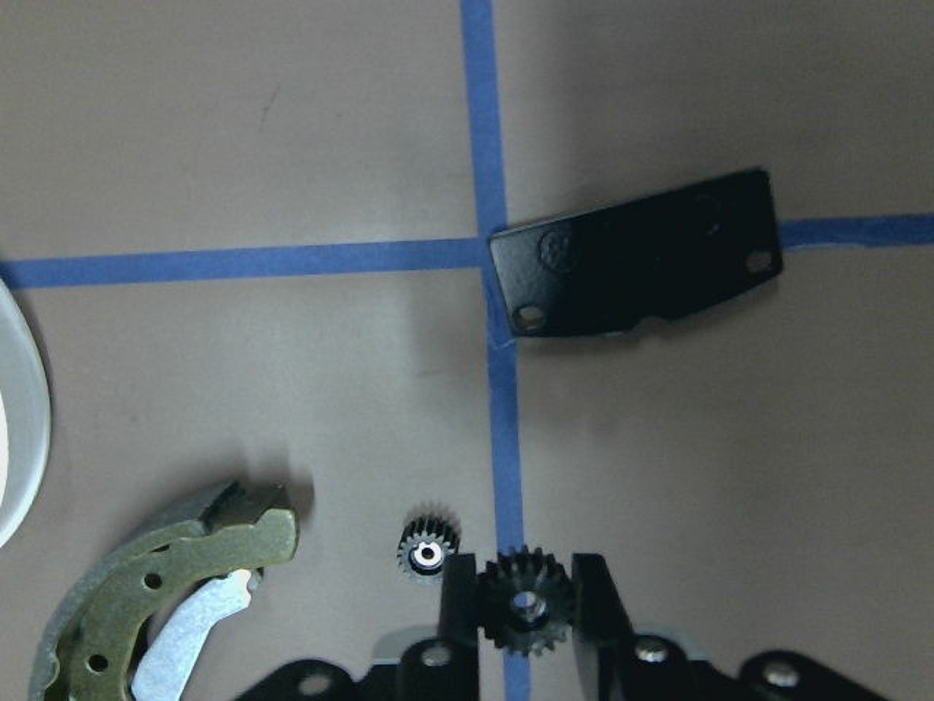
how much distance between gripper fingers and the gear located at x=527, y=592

roughly 0.013 m

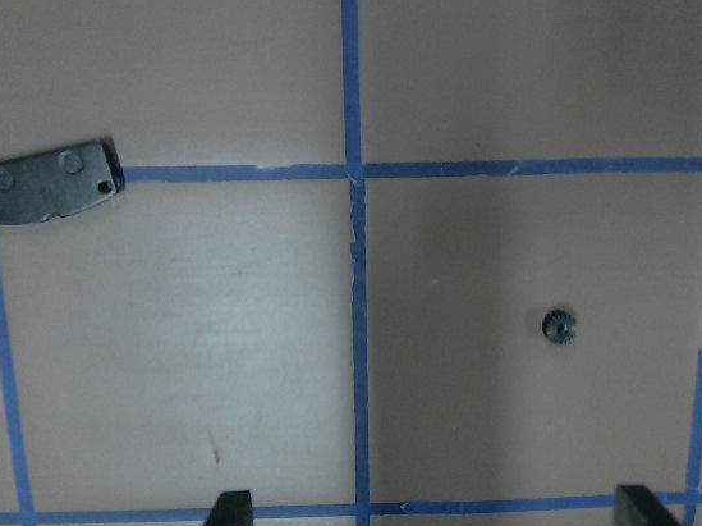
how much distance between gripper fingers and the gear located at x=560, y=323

roughly 0.267 m

